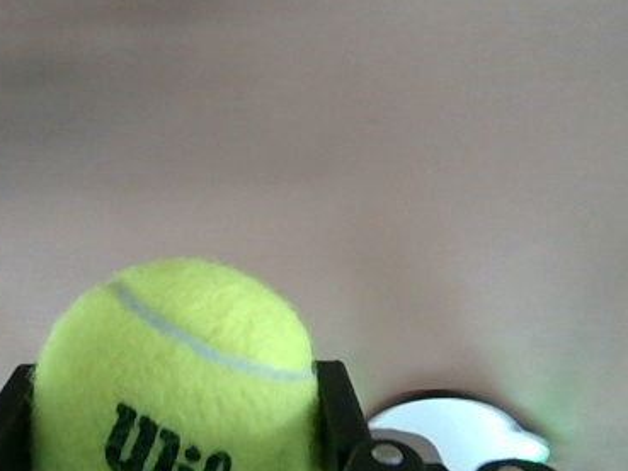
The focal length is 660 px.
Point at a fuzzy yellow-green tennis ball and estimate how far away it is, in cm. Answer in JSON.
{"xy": [176, 388], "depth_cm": 12.3}
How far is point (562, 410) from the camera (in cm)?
60.3
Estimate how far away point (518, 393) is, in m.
0.597
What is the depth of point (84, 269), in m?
0.571
